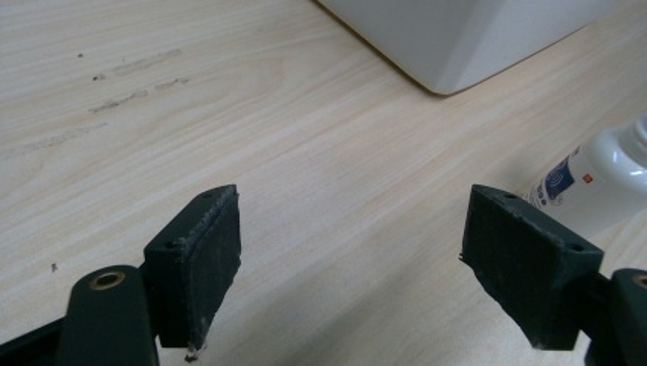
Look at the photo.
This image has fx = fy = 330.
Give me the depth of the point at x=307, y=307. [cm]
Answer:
12.8 centimetres
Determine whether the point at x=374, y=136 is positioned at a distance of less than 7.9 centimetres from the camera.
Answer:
no
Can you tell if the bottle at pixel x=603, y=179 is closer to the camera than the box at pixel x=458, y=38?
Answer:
yes
